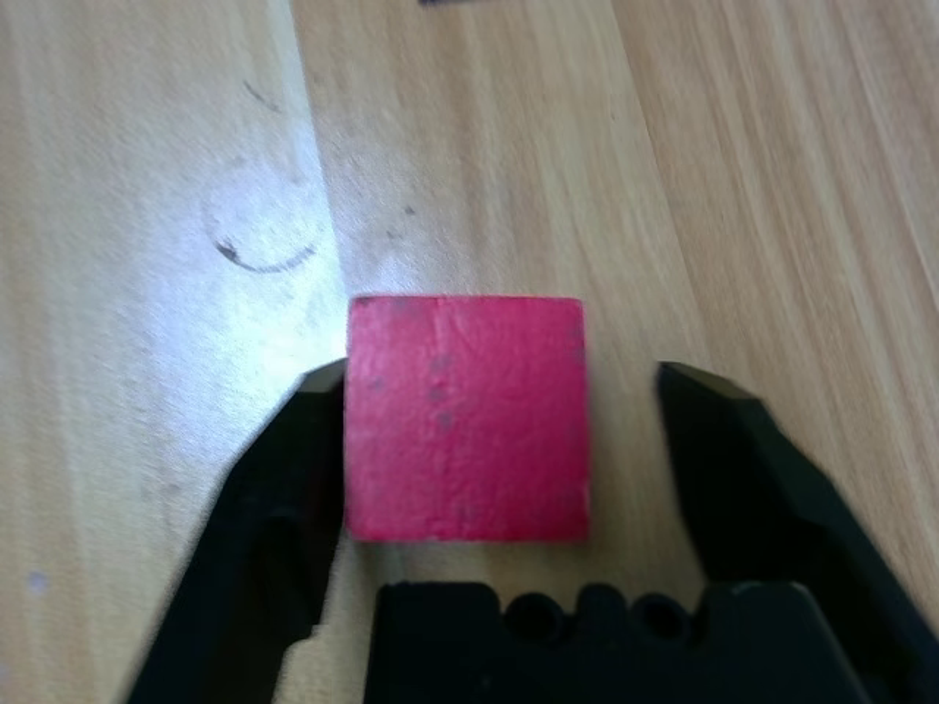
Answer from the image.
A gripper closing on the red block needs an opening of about 40 millimetres.
